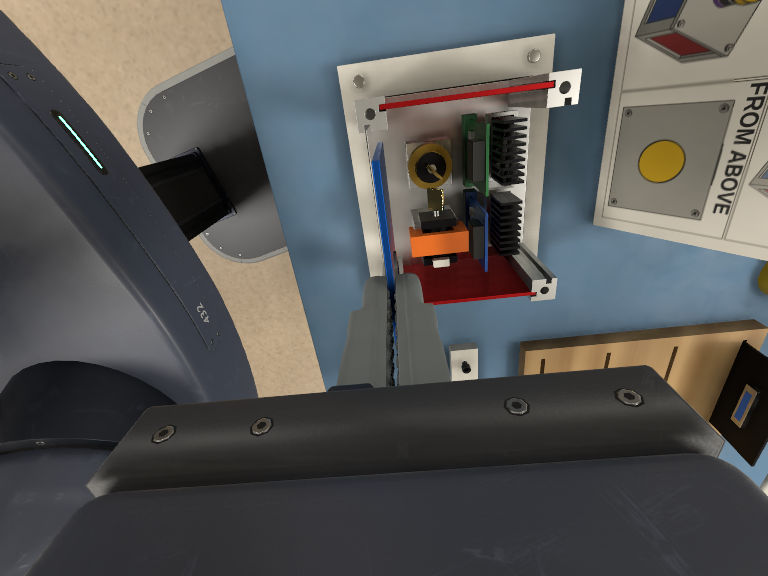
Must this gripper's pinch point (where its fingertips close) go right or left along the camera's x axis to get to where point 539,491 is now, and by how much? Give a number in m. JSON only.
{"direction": "right", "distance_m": 0.019}

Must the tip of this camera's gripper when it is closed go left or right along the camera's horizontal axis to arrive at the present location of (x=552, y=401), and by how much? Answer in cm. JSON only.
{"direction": "right", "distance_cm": 2.8}

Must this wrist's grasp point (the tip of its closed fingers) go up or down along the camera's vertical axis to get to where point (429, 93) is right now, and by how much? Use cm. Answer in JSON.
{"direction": "up", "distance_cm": 15.1}

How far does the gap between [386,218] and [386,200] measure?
0.85 inches

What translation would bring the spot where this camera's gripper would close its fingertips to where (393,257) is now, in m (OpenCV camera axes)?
(0.000, -0.017, 0.003)

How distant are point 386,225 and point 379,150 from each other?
1.56 inches

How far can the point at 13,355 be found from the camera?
0.848 feet

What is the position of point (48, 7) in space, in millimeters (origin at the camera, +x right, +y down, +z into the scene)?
(-905, -756, 950)

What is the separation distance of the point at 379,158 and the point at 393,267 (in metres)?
0.046

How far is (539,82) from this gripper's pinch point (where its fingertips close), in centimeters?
17.2

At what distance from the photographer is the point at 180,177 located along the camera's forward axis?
0.782 m

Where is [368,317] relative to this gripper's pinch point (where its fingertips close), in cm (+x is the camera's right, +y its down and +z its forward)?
(-1.0, 0.8, -3.7)

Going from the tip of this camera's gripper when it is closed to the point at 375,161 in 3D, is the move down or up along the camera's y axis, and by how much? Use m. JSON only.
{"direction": "up", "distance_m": 0.048}

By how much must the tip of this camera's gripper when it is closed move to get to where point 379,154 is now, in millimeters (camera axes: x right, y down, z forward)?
(-6, -56, -24)

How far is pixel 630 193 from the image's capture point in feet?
0.960

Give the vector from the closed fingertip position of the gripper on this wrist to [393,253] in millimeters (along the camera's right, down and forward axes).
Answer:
(0, -19, 6)

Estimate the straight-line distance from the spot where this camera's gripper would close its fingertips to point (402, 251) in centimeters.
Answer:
17.1

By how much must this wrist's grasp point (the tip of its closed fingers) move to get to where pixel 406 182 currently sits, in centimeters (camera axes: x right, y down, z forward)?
(1.5, -9.3, 13.7)

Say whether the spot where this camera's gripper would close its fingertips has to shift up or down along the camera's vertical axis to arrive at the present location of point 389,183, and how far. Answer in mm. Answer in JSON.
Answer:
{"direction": "up", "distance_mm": 92}

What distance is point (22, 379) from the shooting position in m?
0.255
